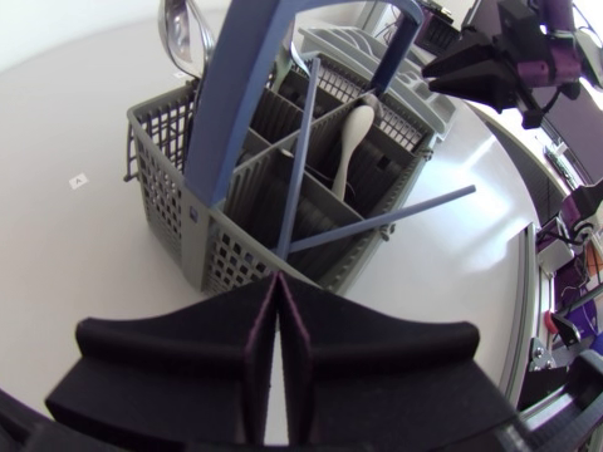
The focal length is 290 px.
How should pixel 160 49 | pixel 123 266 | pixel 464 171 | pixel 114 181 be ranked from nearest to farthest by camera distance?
pixel 123 266 < pixel 114 181 < pixel 160 49 < pixel 464 171

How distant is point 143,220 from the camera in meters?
0.222

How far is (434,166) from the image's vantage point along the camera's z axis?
443 mm

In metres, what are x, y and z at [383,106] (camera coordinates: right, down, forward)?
(0.085, -0.119, 0.260)

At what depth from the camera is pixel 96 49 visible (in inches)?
12.95

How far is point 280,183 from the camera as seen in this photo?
0.169m

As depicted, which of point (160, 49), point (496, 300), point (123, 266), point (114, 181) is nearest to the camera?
point (123, 266)

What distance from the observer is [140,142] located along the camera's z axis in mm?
137

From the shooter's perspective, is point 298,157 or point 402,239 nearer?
point 298,157

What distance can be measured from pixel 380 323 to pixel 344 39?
686 mm

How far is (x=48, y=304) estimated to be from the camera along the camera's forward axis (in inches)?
5.92

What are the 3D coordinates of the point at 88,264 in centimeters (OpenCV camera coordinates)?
(-17.0, 3.5, 18.2)

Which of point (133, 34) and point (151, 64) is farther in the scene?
point (133, 34)

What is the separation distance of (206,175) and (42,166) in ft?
0.838

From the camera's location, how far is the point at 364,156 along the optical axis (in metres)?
0.236

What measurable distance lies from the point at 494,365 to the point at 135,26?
842 mm

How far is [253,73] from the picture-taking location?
72 mm

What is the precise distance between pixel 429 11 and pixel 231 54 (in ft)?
4.736

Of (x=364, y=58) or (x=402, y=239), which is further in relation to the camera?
(x=364, y=58)

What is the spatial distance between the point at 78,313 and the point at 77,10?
54.7 centimetres

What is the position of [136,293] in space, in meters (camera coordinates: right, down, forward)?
(-0.125, 0.054, 0.189)

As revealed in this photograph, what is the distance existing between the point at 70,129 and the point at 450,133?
701 mm

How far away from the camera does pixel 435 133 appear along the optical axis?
0.798 feet
